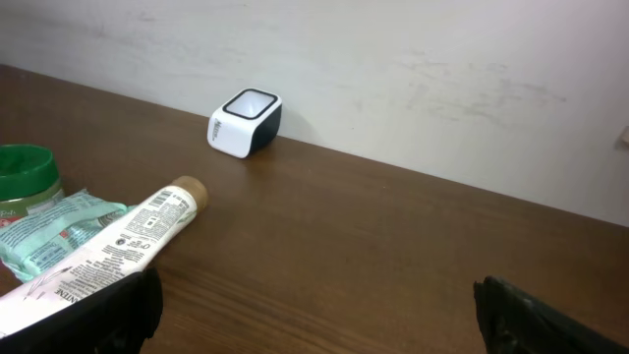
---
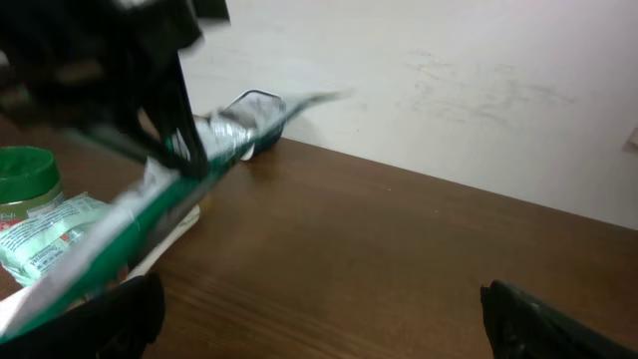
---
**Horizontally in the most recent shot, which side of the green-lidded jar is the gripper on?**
right

